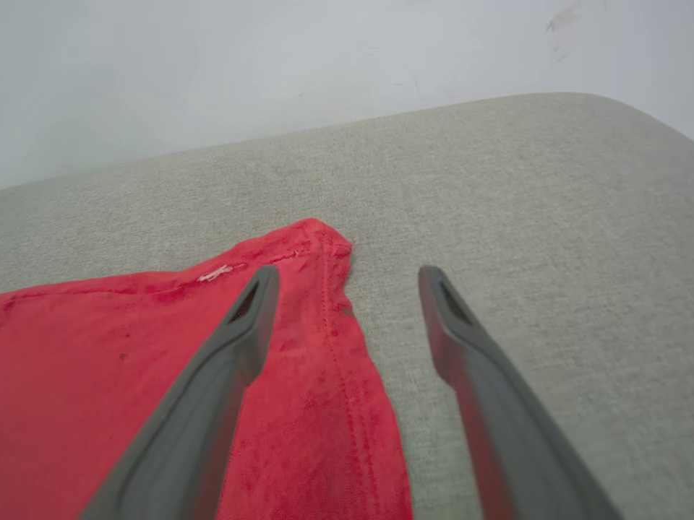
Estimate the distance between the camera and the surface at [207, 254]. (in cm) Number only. 22.1
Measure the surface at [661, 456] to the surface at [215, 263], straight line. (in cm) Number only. 20.8
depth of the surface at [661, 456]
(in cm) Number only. 12.2
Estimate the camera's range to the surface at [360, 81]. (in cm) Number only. 49.0
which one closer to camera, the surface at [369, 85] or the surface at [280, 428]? surface at [280, 428]
